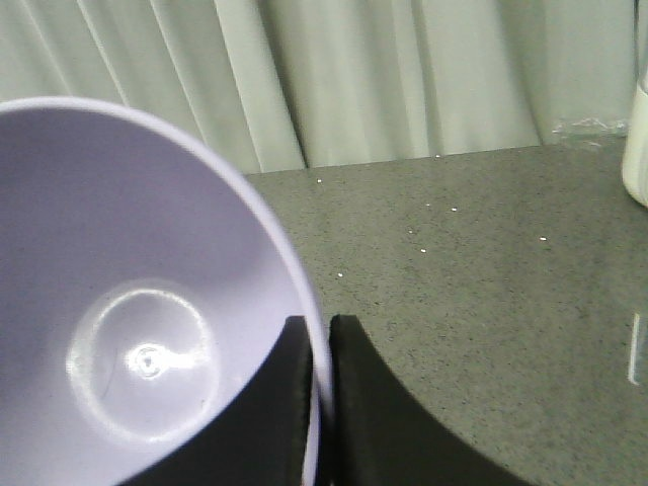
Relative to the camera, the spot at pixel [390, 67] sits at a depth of 825 millimetres.
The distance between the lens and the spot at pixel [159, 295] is 173 millimetres.
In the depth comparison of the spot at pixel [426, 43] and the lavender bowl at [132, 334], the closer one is the lavender bowl at [132, 334].
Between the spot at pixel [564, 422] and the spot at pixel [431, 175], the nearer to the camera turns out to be the spot at pixel [564, 422].
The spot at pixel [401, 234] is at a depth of 726 millimetres.
